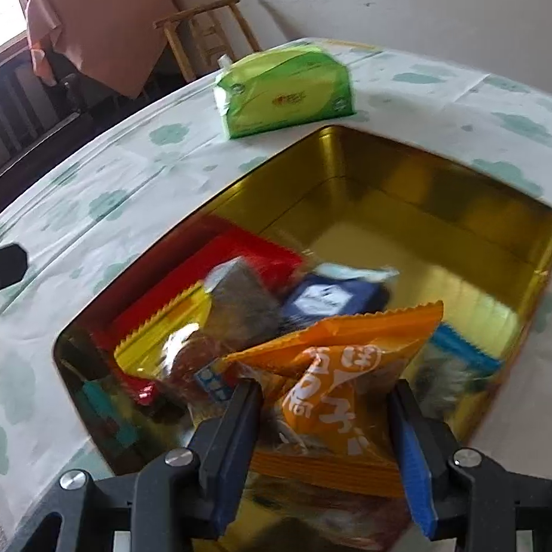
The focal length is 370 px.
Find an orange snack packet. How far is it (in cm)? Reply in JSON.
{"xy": [336, 368], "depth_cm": 9.9}
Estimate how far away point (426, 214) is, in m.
0.244
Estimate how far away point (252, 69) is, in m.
0.317
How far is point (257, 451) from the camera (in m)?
0.111
